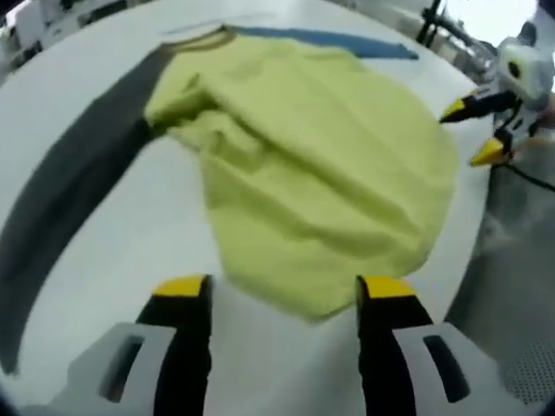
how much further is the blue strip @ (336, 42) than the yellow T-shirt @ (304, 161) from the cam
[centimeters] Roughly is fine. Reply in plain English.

The camera's distance to the blue strip @ (336, 42) is greater than its distance to the yellow T-shirt @ (304, 161) by 17 cm.

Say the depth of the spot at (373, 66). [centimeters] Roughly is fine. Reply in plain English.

The z-distance from the camera to the spot at (373, 66) is 31 cm.

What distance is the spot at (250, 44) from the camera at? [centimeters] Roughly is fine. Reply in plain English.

The spot at (250, 44) sits 28 cm from the camera.

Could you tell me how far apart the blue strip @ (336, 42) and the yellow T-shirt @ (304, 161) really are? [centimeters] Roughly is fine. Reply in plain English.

Straight-line distance, the blue strip @ (336, 42) to the yellow T-shirt @ (304, 161): 34 cm.

